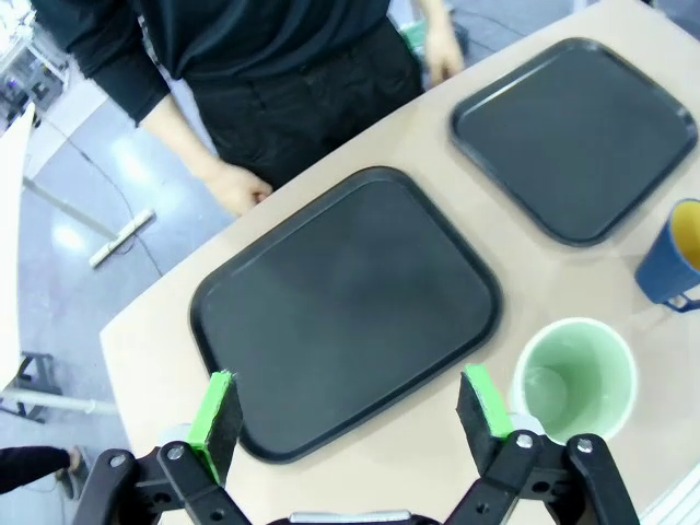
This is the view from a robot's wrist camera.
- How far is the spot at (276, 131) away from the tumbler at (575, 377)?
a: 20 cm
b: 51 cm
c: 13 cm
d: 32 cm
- b
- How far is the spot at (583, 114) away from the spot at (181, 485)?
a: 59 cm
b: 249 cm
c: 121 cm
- a
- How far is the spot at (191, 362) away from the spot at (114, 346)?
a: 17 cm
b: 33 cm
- a
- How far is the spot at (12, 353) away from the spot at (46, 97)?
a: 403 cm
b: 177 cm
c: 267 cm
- a
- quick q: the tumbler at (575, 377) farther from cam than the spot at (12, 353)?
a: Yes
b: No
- b
